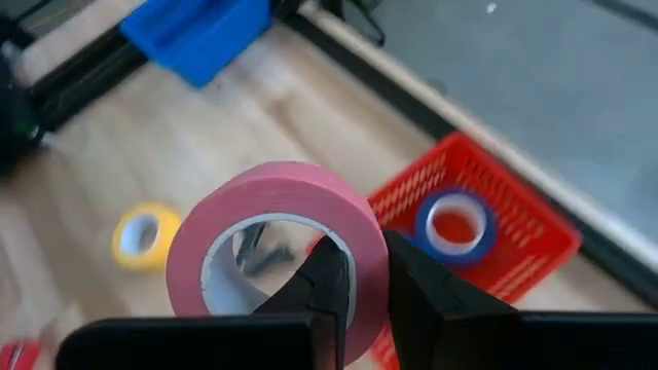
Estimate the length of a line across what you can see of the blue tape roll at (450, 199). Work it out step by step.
Real size ≈ 5.8 cm
Edge pixels: (415, 222), (496, 232)
Size in pixels = √((496 − 415)² + (232 − 222)²) = 82 px
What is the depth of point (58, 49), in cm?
48.6
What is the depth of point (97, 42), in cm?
44.4
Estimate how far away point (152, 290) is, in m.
0.313
